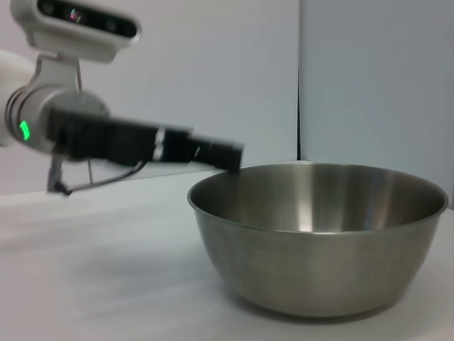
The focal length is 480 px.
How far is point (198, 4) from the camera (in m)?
0.834
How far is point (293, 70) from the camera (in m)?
0.942
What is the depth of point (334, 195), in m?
0.516
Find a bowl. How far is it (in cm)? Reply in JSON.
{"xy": [316, 243], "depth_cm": 32.8}
